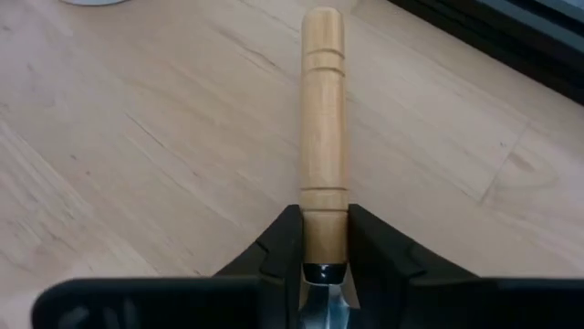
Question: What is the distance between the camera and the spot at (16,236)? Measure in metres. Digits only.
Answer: 0.108

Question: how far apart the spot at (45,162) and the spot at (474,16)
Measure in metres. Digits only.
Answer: 0.187

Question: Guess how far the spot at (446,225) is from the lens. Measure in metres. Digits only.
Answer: 0.106

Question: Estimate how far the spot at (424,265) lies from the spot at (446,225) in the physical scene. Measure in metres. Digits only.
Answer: 0.053

